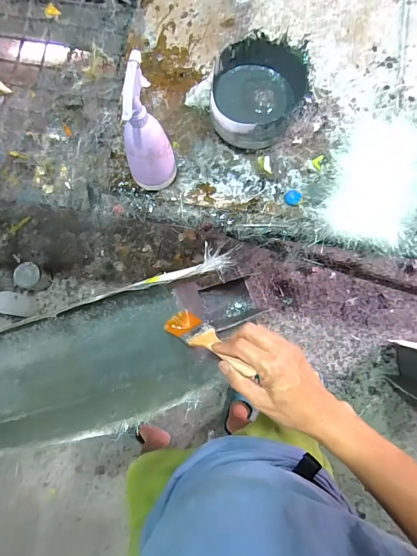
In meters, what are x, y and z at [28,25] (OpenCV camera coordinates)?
(-0.392, -0.549, 0.740)

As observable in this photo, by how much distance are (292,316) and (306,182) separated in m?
0.77

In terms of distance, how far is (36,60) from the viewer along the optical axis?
0.73m

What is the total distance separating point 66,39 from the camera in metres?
0.73

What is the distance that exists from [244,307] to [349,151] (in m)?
0.63

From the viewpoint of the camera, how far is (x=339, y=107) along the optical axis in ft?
2.21

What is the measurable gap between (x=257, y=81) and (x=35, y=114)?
0.46m

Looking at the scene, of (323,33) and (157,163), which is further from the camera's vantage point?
(323,33)

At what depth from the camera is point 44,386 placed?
0.50 meters

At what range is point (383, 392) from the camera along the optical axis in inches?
50.31

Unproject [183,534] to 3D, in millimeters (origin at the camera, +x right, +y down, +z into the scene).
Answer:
(-24, 253, 336)

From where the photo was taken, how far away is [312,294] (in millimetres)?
1328

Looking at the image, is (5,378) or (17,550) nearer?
(5,378)

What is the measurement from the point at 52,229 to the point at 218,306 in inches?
30.88

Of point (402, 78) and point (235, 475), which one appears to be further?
point (402, 78)

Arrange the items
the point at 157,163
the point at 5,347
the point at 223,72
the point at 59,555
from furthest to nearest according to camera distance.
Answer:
the point at 59,555 > the point at 223,72 > the point at 157,163 > the point at 5,347

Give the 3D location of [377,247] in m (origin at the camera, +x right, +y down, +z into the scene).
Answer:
(0.305, -0.055, 0.615)

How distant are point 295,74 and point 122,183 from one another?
0.38m

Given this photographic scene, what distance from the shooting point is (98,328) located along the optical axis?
0.47 metres

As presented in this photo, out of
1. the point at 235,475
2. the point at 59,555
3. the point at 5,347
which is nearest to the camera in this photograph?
the point at 235,475

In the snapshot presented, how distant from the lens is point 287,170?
0.66 m

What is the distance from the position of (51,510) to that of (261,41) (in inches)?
62.52

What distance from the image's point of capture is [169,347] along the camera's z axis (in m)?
0.47
